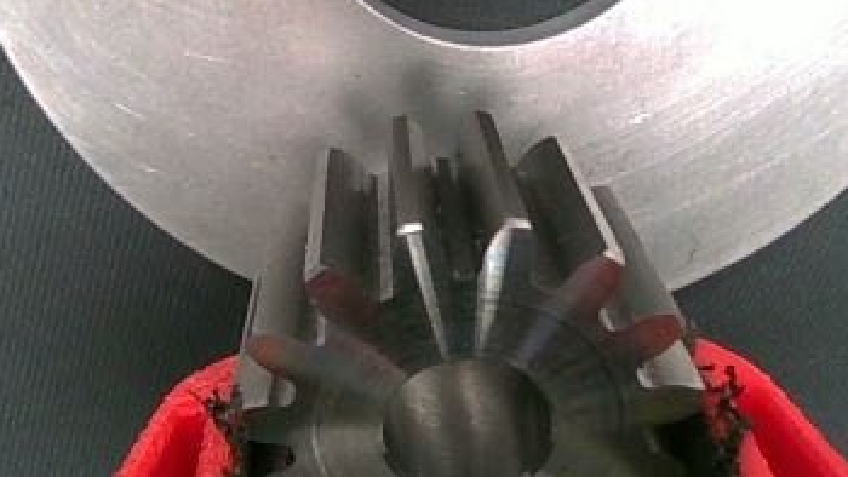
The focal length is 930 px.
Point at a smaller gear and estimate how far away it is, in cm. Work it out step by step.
Position in the image: (468, 361)
Opposite edges: (243, 367), (681, 331)
Span in pixels = sqrt((681 - 243)**2 + (367 - 331)**2) = 439 px
Actual span ~ 3.8 cm
Distance from the camera = focal length * actual span / span in pixels = 930 * 3.8 / 439 = 8.1 cm
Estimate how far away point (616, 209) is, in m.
0.093
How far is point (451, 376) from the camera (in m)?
0.085
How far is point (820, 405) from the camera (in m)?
0.153
